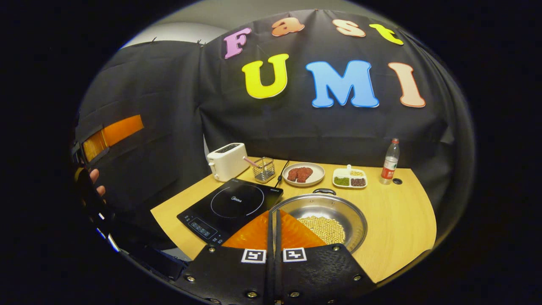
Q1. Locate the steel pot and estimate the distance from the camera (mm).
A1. (338, 211), 345 mm

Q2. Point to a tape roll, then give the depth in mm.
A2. no tape roll in view

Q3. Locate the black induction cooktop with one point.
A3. (230, 203)

